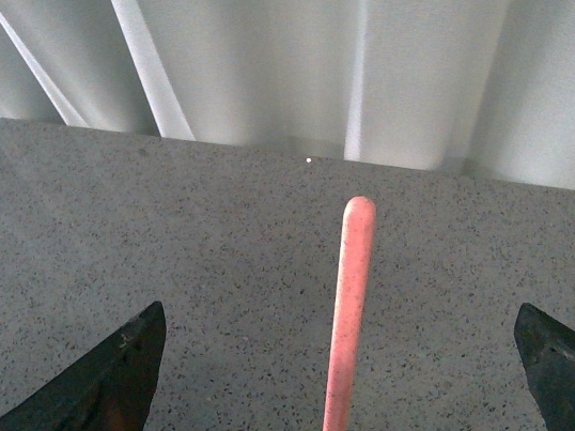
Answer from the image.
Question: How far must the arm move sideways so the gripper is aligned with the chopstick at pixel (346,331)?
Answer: 0.5 centimeters right

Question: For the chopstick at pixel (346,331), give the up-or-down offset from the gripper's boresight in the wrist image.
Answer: 1.1 centimeters down

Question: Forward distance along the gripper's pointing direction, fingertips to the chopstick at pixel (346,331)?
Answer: approx. 0.5 centimeters

